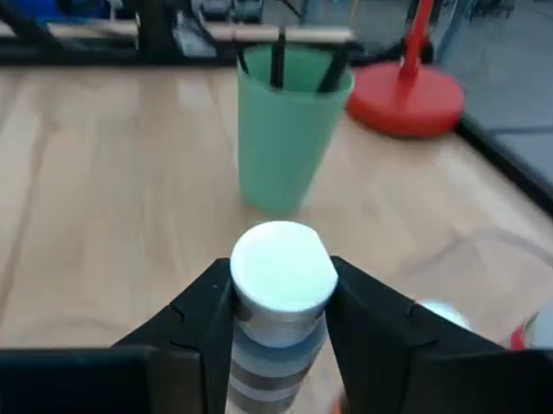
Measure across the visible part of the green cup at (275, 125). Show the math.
Actual size ~ 13.3 cm
Edge pixels: (245, 198), (308, 48)
Apparent size = sqrt((308 - 245)**2 + (198 - 48)**2) = 163 px
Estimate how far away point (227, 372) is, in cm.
8.7
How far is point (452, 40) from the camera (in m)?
2.492
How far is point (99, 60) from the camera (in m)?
0.505
